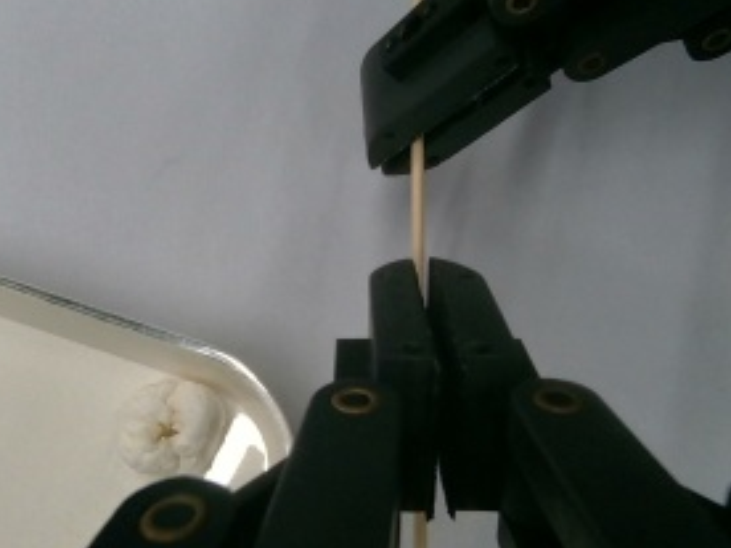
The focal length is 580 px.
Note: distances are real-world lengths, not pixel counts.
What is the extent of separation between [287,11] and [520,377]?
14.2 centimetres

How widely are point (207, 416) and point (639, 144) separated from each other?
134mm

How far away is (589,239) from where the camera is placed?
0.152m

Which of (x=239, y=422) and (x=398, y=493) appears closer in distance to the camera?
(x=398, y=493)

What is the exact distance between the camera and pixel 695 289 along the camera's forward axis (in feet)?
0.486

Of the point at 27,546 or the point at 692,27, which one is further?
the point at 27,546

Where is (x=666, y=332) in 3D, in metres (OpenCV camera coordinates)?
(0.076, 0.015, 0.145)

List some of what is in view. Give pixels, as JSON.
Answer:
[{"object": "thin wooden stick", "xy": [417, 207]}]

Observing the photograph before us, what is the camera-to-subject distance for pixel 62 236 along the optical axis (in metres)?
0.156

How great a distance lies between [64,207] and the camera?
0.158 meters

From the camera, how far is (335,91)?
0.543 feet

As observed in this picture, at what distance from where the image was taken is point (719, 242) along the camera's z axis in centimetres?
15.1

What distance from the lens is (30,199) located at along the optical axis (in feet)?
0.521

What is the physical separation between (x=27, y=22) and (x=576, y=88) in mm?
166

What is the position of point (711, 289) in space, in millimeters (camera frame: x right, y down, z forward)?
(89, 4, 148)

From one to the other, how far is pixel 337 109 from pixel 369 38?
1.00 inches

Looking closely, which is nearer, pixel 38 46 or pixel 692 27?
pixel 692 27

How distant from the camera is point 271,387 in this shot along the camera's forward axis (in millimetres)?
144
